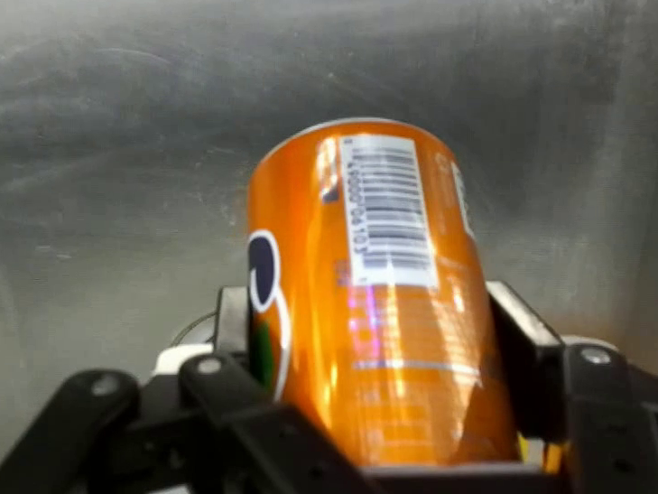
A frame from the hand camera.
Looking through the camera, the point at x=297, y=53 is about 11.1 inches away.
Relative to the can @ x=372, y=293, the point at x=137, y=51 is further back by 5.5 inches.
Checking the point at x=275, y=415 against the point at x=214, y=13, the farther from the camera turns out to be the point at x=214, y=13.
